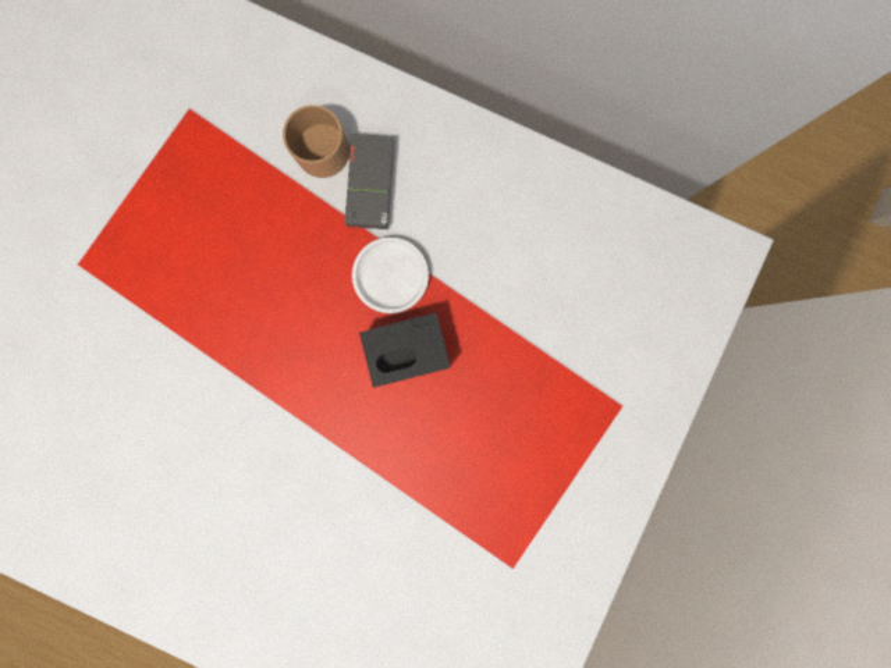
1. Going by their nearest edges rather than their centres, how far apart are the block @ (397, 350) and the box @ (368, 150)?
Around 11.6 centimetres.
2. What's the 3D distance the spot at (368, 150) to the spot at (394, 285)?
Around 16.3 centimetres.
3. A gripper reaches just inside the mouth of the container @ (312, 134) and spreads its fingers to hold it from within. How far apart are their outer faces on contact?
Around 6.2 centimetres.
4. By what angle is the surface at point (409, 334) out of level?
Around 1°.
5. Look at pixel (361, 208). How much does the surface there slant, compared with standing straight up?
Around 90°.
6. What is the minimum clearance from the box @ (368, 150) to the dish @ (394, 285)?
Around 1.3 centimetres.
